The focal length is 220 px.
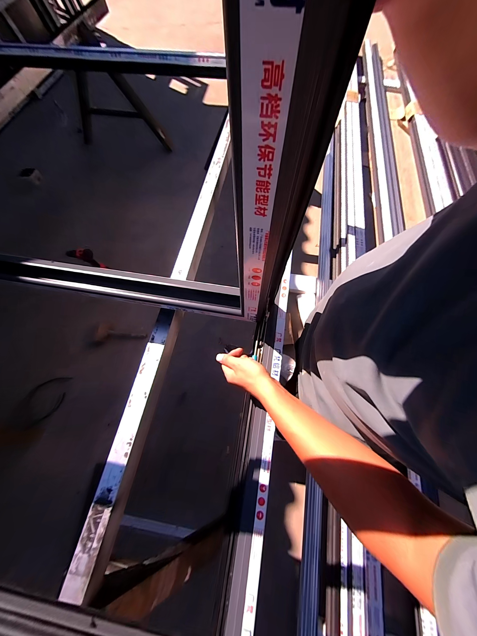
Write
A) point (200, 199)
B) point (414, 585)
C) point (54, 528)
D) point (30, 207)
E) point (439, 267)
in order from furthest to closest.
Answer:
point (30, 207), point (54, 528), point (200, 199), point (414, 585), point (439, 267)

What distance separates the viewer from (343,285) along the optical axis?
0.999 ft

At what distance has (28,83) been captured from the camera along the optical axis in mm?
1344

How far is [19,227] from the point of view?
176.0cm

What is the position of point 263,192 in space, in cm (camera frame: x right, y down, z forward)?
(1.9, -9.5, 16.8)

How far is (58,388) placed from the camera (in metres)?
1.330

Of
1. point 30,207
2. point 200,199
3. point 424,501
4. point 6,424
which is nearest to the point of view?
point 424,501

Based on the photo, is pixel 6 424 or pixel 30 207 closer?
pixel 6 424

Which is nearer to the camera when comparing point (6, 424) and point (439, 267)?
point (439, 267)

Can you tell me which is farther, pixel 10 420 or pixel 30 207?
pixel 30 207

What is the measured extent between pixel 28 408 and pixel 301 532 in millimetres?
1592

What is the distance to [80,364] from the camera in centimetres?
142.0

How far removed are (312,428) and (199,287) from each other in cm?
35.1

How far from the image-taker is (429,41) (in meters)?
0.151

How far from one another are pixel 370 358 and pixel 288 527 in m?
1.360

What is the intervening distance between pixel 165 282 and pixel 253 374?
0.964 feet

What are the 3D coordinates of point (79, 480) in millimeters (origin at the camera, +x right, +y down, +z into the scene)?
(-849, 867, 1178)

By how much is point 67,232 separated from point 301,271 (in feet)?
6.671

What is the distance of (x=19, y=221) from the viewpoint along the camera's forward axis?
1767 mm

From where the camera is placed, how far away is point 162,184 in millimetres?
2238

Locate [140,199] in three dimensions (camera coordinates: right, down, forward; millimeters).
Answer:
(-964, -1174, 2180)

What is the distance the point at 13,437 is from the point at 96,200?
6.616 feet

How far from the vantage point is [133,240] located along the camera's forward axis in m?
2.131
